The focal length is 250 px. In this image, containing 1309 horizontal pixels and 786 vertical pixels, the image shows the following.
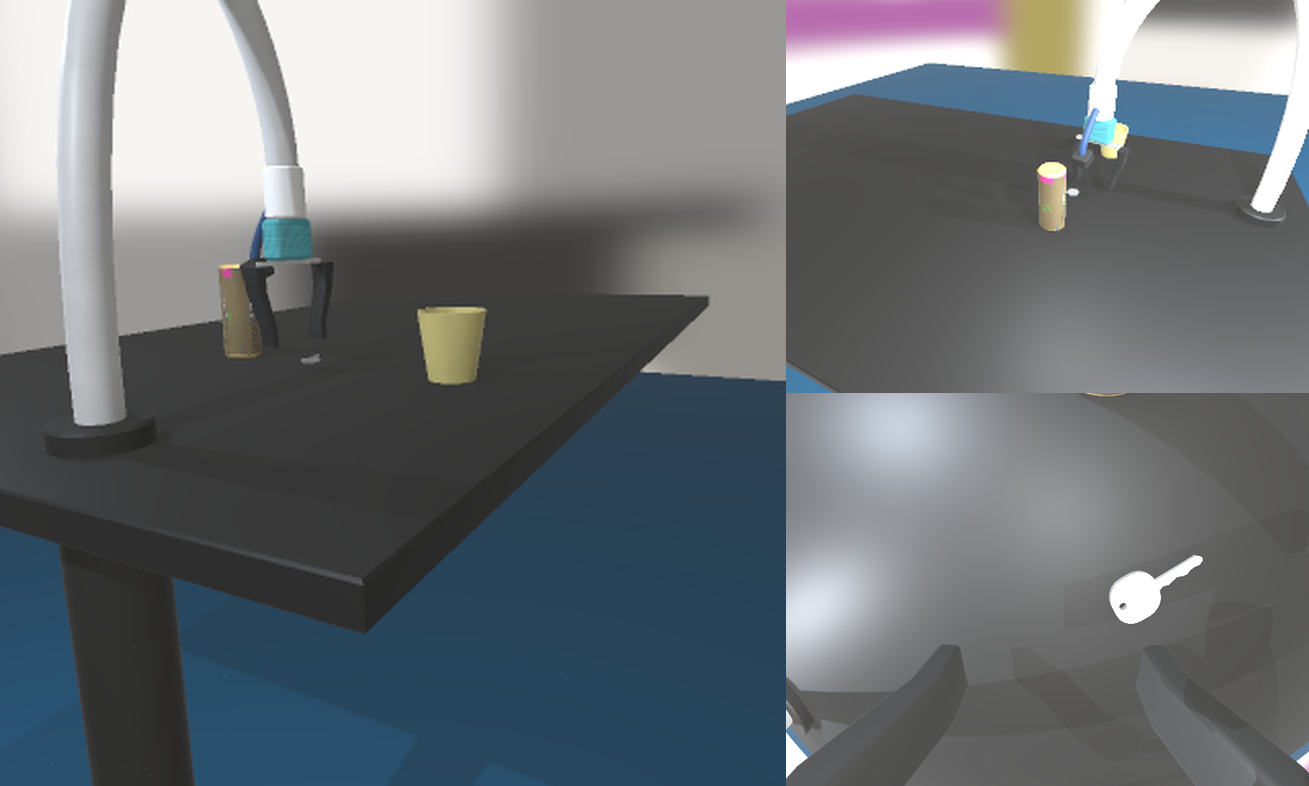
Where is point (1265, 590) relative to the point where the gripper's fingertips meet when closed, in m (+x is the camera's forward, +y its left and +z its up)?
(0.024, -0.142, 0.033)

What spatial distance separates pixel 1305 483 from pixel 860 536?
0.289m

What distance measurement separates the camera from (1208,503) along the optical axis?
0.105 metres

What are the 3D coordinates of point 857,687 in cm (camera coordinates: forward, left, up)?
(15.0, 15.4, -7.9)

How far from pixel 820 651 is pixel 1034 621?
0.600 feet

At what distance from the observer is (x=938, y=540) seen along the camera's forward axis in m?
0.113

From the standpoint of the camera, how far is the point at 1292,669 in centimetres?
14.7

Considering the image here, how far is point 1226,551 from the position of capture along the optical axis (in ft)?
0.371

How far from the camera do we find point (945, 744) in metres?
0.167

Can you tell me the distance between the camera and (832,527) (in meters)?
0.109

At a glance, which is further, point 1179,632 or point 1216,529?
point 1179,632

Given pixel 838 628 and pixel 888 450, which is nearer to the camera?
pixel 888 450

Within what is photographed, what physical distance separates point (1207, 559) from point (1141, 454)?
0.065 metres

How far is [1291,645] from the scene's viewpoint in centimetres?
13.7

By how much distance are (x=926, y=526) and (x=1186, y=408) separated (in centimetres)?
14.5

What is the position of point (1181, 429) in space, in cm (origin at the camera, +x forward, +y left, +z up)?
(9.3, -6.7, 7.9)

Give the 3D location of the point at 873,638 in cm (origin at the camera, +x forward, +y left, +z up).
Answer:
(13.3, 11.4, -3.2)

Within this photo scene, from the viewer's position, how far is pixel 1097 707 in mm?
148

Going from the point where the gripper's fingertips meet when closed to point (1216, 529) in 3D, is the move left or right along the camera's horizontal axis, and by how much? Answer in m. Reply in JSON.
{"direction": "right", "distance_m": 0.088}

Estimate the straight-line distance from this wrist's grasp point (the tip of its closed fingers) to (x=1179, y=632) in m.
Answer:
0.082

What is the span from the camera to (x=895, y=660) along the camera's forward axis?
13.8 centimetres

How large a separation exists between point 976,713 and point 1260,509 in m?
0.223

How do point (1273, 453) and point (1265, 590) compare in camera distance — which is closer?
point (1273, 453)

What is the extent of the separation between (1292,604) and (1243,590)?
0.219 ft
